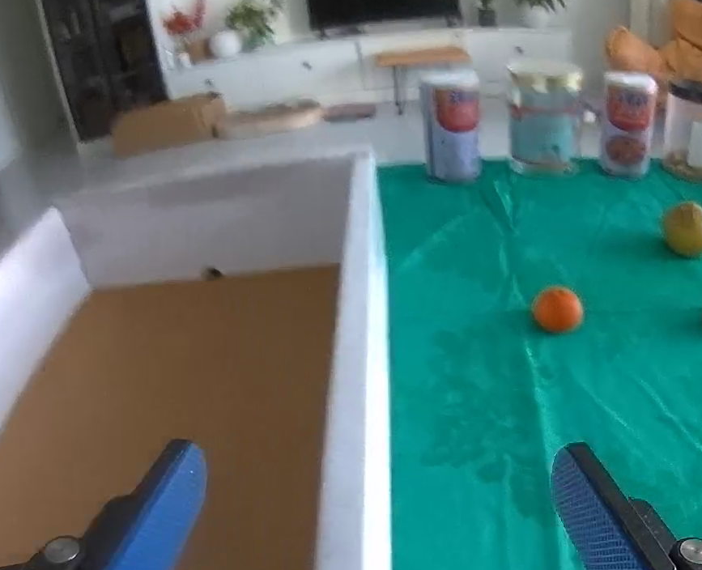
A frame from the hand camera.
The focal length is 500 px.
* **depth at the point at [57, 162]:** 304.5 cm
* **camera-nearest of the point at [397, 413] and the point at [319, 194]:** the point at [397, 413]
* **3D distance between the point at [417, 321] and the point at [317, 474]:** 14.6 cm
